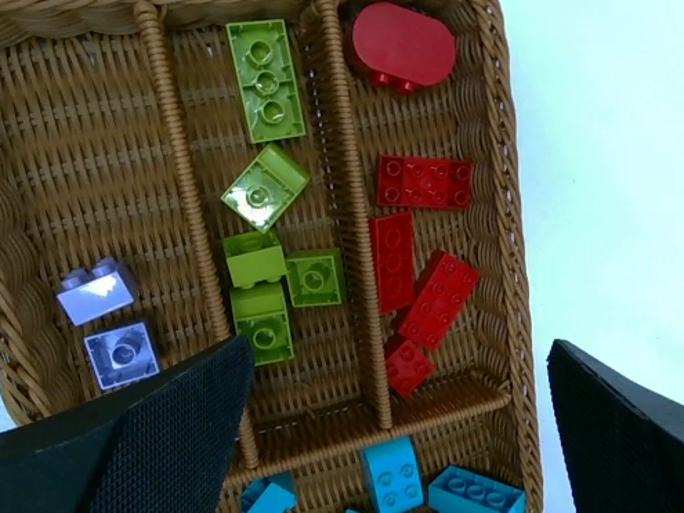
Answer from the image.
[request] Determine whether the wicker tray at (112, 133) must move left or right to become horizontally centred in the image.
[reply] Right.
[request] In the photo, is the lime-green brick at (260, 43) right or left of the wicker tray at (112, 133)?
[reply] Right.
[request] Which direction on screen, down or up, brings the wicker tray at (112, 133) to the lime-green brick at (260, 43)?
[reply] Up.
